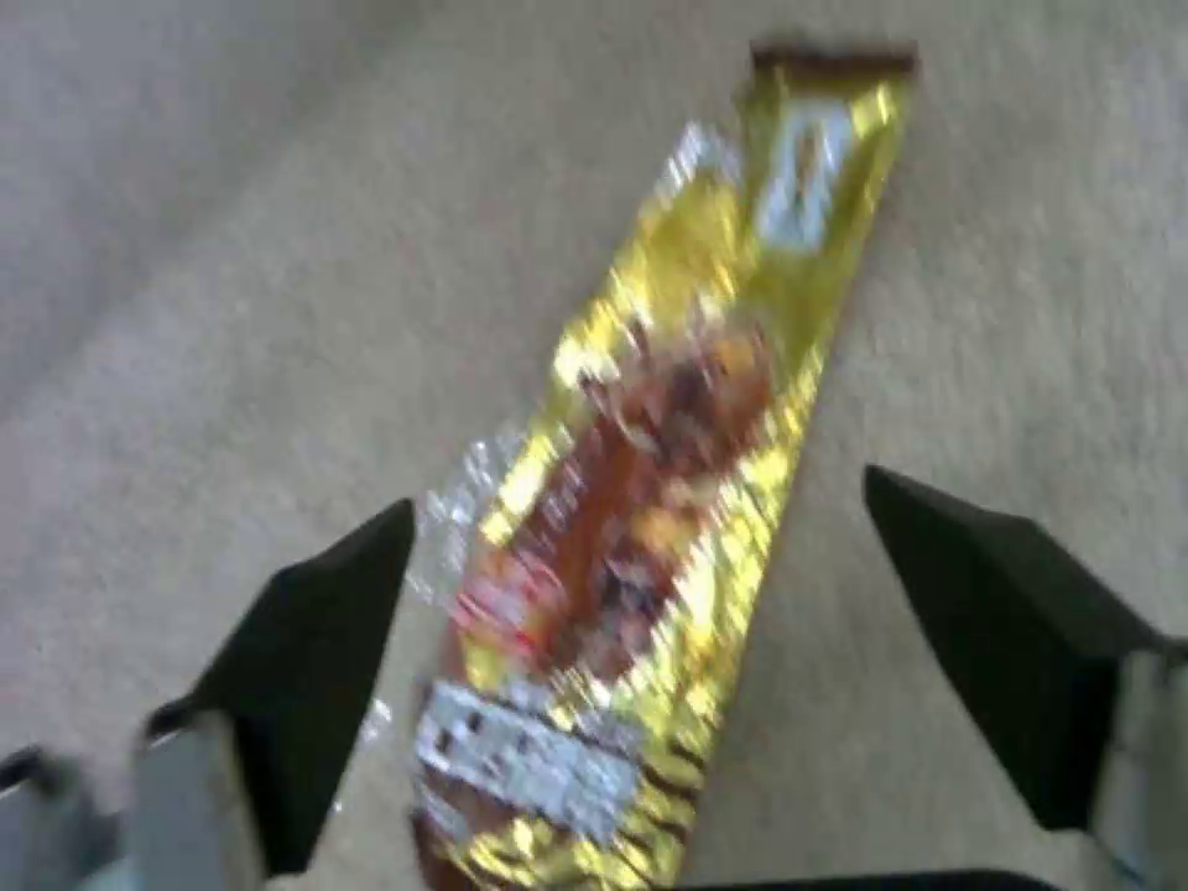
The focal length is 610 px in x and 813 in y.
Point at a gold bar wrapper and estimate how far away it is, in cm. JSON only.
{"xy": [579, 694], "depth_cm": 16.2}
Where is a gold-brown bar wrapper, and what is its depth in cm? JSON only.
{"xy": [753, 227], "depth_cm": 18.8}
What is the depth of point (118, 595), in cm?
20.5
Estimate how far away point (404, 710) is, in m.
0.175
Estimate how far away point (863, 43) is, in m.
0.196
